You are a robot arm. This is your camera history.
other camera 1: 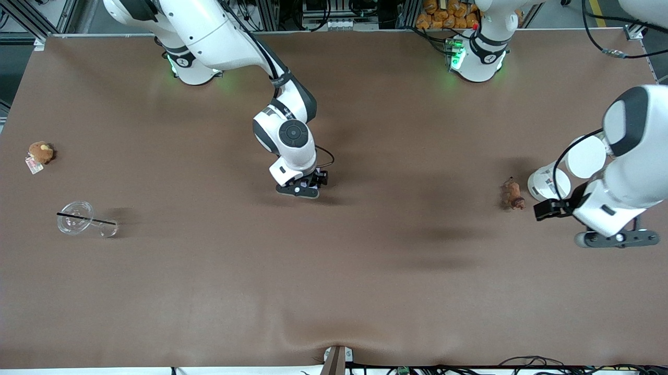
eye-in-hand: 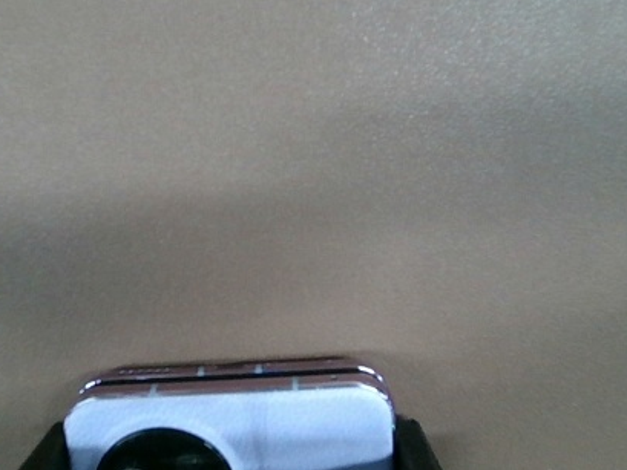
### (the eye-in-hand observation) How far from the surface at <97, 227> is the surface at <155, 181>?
0.7 in

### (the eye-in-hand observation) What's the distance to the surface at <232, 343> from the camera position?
5.7 in

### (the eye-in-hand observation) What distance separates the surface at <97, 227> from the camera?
5.4 in

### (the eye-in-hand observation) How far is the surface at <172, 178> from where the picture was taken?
5.4 in

